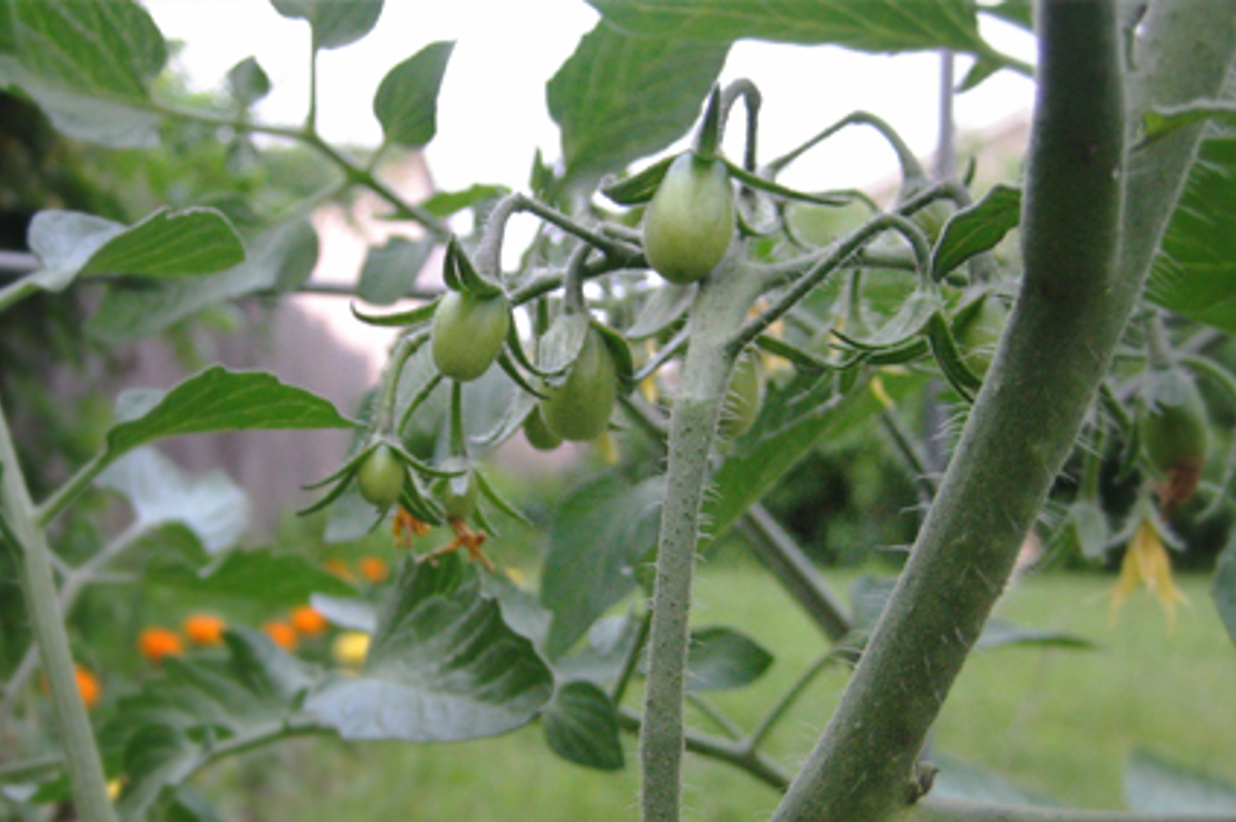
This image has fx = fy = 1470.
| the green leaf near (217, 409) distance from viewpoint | 11.4 inches. |
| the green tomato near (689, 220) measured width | 0.6 inches. |
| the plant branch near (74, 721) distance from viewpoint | 12.8 inches. |
